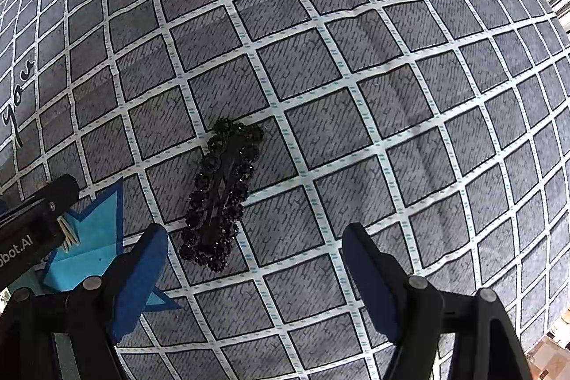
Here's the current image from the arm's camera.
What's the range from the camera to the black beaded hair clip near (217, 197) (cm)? 13.7cm
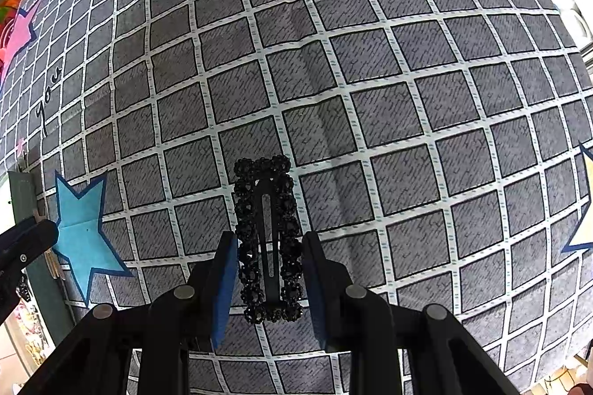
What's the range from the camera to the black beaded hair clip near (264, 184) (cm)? 12.5cm
